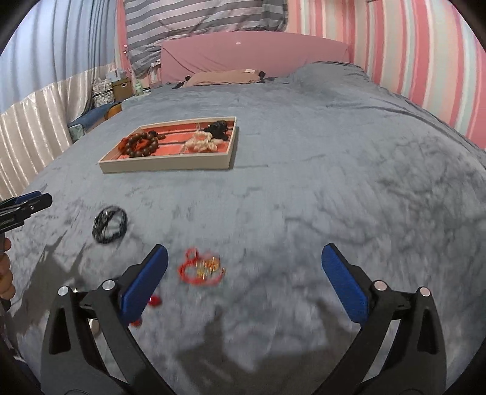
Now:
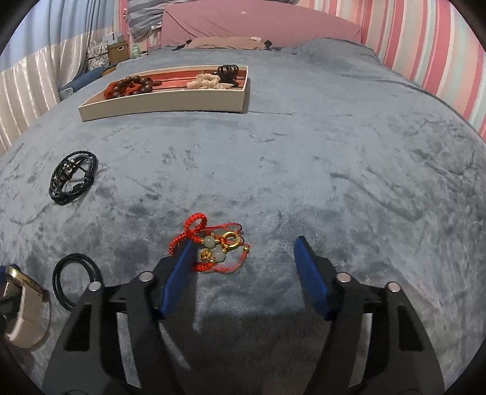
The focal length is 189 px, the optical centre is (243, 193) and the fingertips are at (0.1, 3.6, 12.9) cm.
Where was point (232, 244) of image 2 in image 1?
[214, 267]
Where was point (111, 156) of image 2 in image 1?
[135, 210]
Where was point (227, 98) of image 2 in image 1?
[216, 160]
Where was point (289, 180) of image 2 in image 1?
[255, 226]
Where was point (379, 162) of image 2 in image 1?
[335, 200]
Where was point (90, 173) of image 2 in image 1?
[124, 224]
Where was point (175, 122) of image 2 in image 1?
[178, 182]
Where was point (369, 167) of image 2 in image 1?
[323, 207]
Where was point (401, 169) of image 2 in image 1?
[357, 203]
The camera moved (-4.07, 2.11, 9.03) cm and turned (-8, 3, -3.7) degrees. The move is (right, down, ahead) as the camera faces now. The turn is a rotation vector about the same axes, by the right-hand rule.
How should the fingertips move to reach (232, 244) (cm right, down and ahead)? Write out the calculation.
Match in image 1: (214, 267)
Lens distortion: too large to triangulate
Depth ≈ 12.1 cm
Right of the camera = (x − centre x) × depth / focal length = (232 − 243) × 12.1 / 189 = -0.7 cm
Down from the camera = (y − centre y) × depth / focal length = (244 − 193) × 12.1 / 189 = 3.3 cm
From the fingertips = (right, down, depth) − fingertips = (-0.7, 3.3, 12.1) − (0.1, 3.6, 12.9) = (-0.8, -0.3, -0.8) cm
Would closing now pinch that exact spot? yes
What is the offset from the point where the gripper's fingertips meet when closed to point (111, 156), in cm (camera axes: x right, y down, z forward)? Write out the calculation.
Match in image 1: (135, 210)
Lens distortion: too large to triangulate
Depth ≈ 17.2 cm
Right of the camera ≈ -15.0 cm
Down from the camera ≈ -4.2 cm
From the fingertips = (right, down, depth) − fingertips = (-15.0, -4.2, 17.2) − (0.1, 3.6, 12.9) = (-15.1, -7.8, 4.3) cm
Would closing now pinch that exact spot? no
